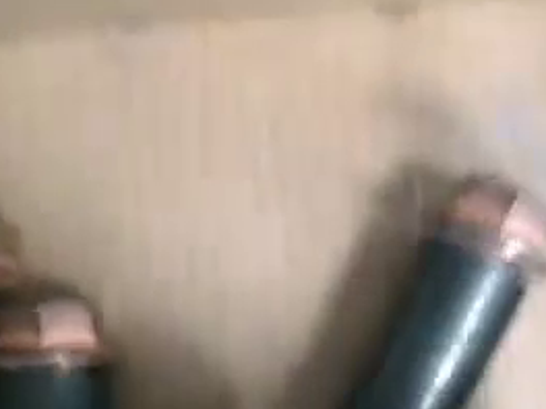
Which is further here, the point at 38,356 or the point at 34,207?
the point at 34,207

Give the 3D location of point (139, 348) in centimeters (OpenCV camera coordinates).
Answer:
(-2.2, 2.4, 15.5)

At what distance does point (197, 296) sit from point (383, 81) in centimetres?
4.8

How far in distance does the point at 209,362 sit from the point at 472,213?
0.050m

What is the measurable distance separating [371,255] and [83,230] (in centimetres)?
4.9

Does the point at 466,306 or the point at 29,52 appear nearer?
the point at 466,306

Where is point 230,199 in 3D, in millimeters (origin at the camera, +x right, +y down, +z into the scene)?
(-7, -1, 157)

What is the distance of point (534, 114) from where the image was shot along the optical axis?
0.156m

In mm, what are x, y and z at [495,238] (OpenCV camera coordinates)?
(33, 5, 136)

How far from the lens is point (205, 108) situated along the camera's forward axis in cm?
16.0

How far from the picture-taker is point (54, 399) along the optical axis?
13.9 cm

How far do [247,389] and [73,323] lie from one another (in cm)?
3.1

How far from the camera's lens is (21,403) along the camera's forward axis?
13.9cm

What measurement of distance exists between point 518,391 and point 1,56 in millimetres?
103

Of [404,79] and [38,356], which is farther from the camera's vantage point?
[404,79]

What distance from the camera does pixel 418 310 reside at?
139 mm

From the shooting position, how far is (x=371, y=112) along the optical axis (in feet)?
0.518

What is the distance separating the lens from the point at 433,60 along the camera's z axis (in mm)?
158

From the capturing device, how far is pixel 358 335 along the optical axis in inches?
6.01

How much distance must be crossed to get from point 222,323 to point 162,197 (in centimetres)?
2.4

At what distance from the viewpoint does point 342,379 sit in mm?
152
